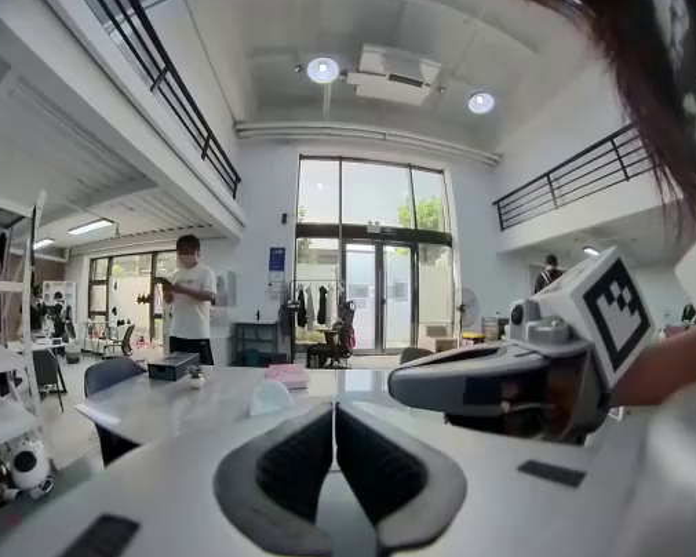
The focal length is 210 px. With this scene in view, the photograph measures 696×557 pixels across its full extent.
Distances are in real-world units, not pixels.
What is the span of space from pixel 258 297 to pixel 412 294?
9.914ft

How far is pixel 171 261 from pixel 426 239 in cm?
544.4

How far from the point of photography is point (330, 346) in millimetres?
2961

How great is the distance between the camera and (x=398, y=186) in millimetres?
4502

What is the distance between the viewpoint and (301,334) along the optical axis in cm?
349.3

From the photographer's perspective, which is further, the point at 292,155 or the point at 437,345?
the point at 292,155

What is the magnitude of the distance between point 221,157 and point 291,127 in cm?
156.2

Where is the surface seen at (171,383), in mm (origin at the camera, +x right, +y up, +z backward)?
(-719, -418, -609)

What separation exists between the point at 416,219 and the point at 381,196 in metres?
0.928

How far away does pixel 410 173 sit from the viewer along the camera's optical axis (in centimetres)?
459.0

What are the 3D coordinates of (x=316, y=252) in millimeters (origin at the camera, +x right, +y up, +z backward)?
(-616, 507, -4030)

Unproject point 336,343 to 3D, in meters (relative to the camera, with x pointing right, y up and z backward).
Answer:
(-0.157, -0.967, -2.952)

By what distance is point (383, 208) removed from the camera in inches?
172.03

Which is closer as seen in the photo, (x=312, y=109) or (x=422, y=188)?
(x=312, y=109)

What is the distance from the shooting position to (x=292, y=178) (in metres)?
3.906

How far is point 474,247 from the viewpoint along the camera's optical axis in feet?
13.695

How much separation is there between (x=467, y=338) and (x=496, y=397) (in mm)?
4139

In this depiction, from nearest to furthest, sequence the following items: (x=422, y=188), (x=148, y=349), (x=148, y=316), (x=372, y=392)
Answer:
1. (x=372, y=392)
2. (x=148, y=349)
3. (x=148, y=316)
4. (x=422, y=188)

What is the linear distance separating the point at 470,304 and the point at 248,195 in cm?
492.1

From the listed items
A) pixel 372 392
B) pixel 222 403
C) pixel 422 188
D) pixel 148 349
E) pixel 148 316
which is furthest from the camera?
pixel 422 188

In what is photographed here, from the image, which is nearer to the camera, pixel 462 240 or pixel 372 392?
pixel 372 392

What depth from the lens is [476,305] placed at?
3.884 meters

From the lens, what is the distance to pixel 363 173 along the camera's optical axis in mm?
4412
